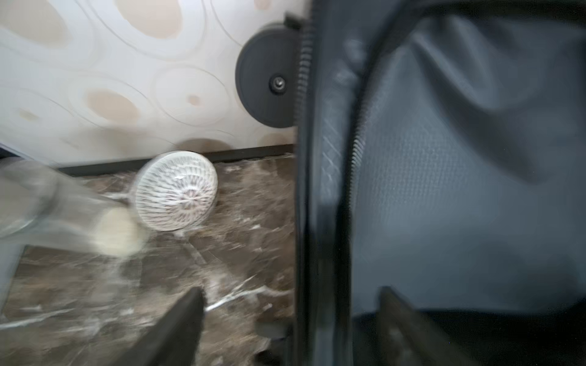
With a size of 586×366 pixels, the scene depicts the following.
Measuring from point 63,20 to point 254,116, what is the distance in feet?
0.715

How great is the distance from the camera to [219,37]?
235 mm

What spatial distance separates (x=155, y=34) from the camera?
0.223m

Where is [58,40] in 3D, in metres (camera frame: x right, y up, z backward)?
(-0.243, 0.140, -0.215)

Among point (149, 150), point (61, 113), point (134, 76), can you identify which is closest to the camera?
point (134, 76)

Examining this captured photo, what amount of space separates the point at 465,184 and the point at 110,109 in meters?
0.412

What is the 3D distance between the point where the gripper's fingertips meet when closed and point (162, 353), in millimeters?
51

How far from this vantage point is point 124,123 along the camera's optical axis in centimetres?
32.0

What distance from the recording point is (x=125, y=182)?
359 millimetres

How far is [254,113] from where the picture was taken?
0.332 metres

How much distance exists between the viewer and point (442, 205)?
123mm

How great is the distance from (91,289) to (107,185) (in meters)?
0.156

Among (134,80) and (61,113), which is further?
(61,113)

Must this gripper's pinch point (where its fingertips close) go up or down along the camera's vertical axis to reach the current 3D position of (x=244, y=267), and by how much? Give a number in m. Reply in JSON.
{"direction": "down", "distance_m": 0.069}

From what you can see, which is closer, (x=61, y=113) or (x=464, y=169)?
(x=464, y=169)

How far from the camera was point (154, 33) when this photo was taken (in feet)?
0.727

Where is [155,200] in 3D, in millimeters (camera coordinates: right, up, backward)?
(-202, -26, -307)

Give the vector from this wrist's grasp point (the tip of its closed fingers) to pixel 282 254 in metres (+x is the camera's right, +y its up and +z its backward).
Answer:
(-0.013, -0.054, -0.220)

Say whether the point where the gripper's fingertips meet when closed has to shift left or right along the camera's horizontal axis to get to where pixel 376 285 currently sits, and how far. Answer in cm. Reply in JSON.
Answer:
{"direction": "right", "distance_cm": 5.9}

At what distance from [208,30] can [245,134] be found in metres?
0.170

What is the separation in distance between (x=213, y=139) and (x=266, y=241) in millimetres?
198

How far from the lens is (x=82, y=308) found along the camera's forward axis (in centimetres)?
28.0

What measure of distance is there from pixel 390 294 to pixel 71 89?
0.398 meters

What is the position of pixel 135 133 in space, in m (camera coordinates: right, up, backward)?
(-0.256, 0.075, -0.339)

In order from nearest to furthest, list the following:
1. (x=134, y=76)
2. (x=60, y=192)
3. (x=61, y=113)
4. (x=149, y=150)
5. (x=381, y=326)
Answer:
1. (x=381, y=326)
2. (x=60, y=192)
3. (x=134, y=76)
4. (x=61, y=113)
5. (x=149, y=150)

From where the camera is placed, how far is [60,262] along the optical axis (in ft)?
0.993
